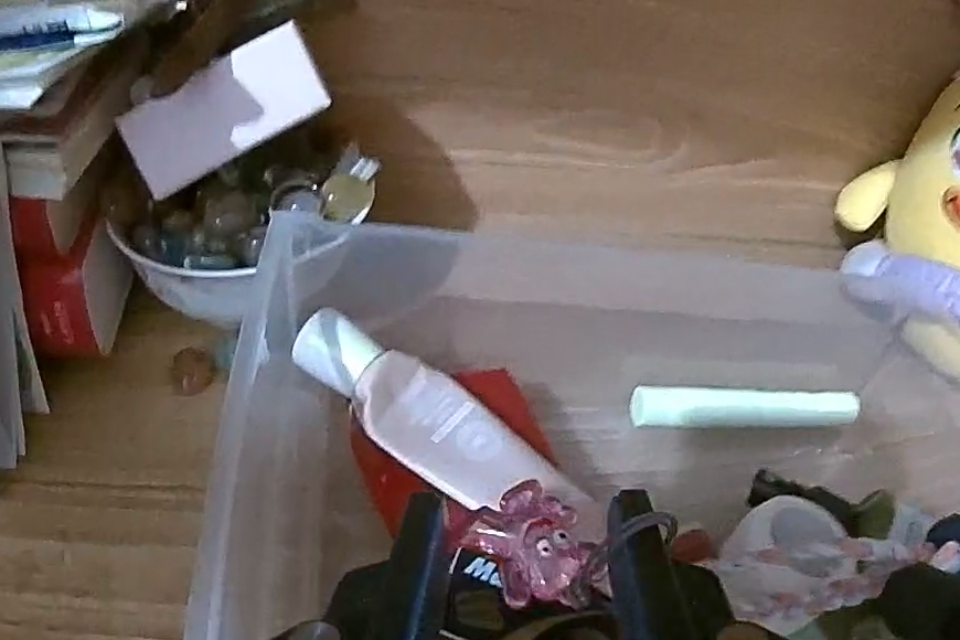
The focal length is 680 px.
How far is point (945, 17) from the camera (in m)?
0.309
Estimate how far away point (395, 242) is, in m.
0.206
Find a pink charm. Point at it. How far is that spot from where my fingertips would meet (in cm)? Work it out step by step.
Where the fingertips would meet: at (529, 517), depth ≈ 13.1 cm
Pink charm: at (529, 532), depth ≈ 16.9 cm
Forward = object depth - fingertip depth = 16.9 - 13.1 = 3.8 cm
Right of the fingertips ≈ 0.0 cm
Down from the fingertips ≈ 1.4 cm
Total distance = sqrt(forward^2 + right^2 + down^2) = sqrt(3.8^2 + 0.0^2 + 1.4^2) = 4.0 cm
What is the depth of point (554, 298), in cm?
22.9
